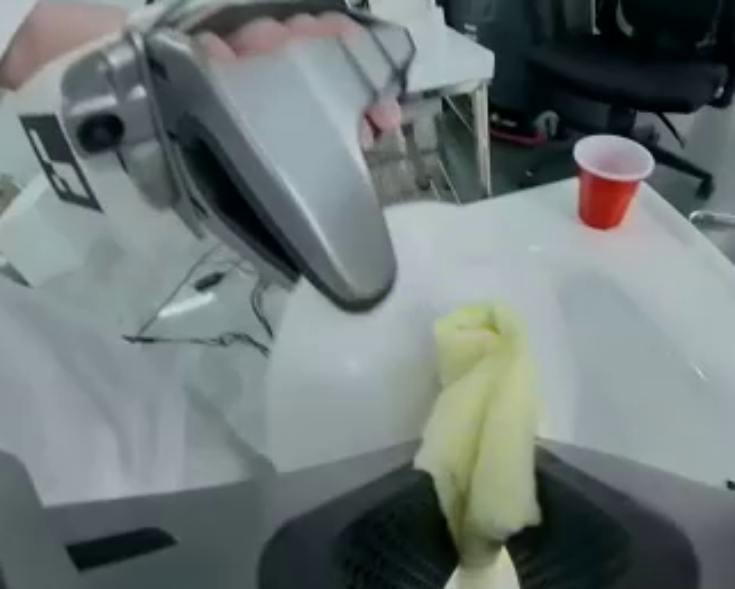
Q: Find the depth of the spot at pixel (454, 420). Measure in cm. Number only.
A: 8.8
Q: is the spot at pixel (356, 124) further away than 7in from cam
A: nope
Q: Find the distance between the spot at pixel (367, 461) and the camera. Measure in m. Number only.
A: 0.094
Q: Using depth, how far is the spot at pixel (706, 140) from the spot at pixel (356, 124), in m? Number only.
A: 1.473
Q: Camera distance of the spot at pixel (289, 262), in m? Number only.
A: 0.117
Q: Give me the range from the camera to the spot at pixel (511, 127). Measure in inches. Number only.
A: 45.5
